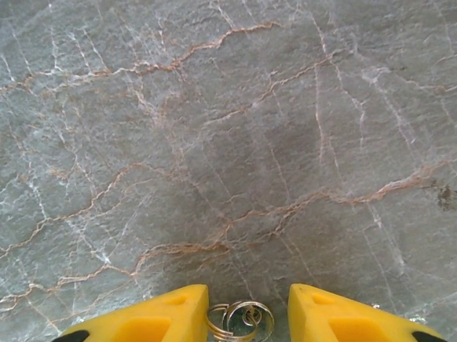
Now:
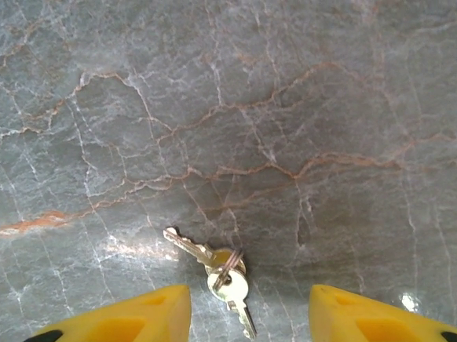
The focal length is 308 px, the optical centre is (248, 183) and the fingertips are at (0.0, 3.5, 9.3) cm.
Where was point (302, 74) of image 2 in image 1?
[114, 178]
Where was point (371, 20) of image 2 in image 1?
[162, 121]
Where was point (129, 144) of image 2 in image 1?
out of view
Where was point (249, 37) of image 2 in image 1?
[57, 153]
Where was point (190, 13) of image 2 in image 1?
out of view
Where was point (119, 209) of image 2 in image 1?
out of view
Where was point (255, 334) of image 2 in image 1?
out of view
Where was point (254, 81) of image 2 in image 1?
[71, 192]
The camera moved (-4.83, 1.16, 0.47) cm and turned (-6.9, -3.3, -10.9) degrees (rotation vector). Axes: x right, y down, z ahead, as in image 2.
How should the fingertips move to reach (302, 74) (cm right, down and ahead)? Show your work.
In image 1: (114, 178)
Lens distortion: small
Without the rotation = (114, 178) rotated by (6.9, 3.3, 10.9) degrees = (140, 118)
Parallax in x = 140 − 302 = -162 px
Pixels from centre = 140 − 248 = -108 px
Depth = (focal length × move right − pixels from centre × move ahead) / parallax = (308 × (-4.83) − (-108) × 0.47) / (-162) = (-1487.64 − (-50.76)) / (-162) = -1436.88 / (-162) = 8.9 cm
Right of the camera = (x − centre x) × depth / focal length = (302 − 248) × 8.9 / 308 = 1.6 cm
Down from the camera = (y − centre y) × depth / focal length = (74 − 183) × 8.9 / 308 = -3.1 cm
From the fingertips = (right, down, depth) − fingertips = (1.6, -3.1, 8.9) − (0.0, 3.5, 9.3) = (1.6, -6.6, -0.4) cm
Between the fingers? no
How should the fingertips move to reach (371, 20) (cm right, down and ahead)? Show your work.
In image 1: (162, 121)
Lens distortion: small
Without the rotation = (162, 121) rotated by (6.9, 3.3, 10.9) degrees = (195, 69)
Parallax in x = 195 − 371 = -176 px
Pixels from centre = 195 − 248 = -53 px
Depth = (focal length × move right − pixels from centre × move ahead) / parallax = (308 × (-4.83) − (-53) × 0.47) / (-176) = (-1487.64 − (-24.91)) / (-176) = -1462.73 / (-176) = 8.3 cm
Right of the camera = (x − centre x) × depth / focal length = (371 − 248) × 8.3 / 308 = 3.3 cm
Down from the camera = (y − centre y) × depth / focal length = (20 − 183) × 8.3 / 308 = -4.4 cm
From the fingertips = (right, down, depth) − fingertips = (3.3, -4.4, 8.3) − (0.0, 3.5, 9.3) = (3.3, -7.9, -1.0) cm
Between the fingers? no
